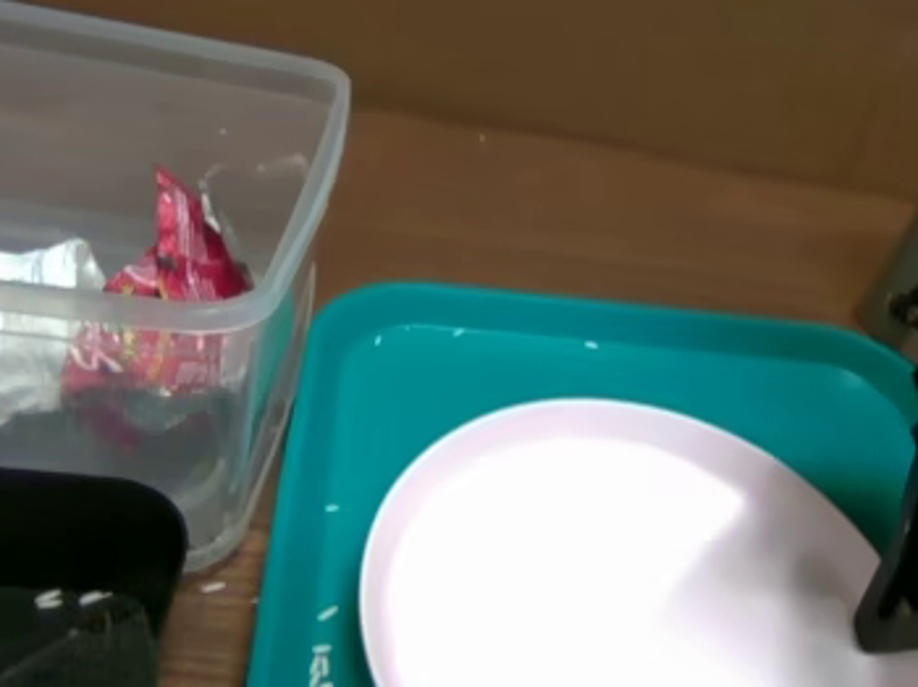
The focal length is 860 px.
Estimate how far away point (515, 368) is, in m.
0.388
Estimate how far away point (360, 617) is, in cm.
25.1
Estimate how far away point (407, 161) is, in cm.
53.7
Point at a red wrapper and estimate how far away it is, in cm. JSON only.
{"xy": [148, 365], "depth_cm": 22.7}
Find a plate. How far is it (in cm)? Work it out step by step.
Location: (620, 572)
Edge pixels: (363, 607), (851, 607)
Apparent span = 851 - 363 = 488 px
Real span ≈ 16.7 cm
Distance = focal length × real span / apparent span = 860 × 16.7 / 488 = 29.4 cm
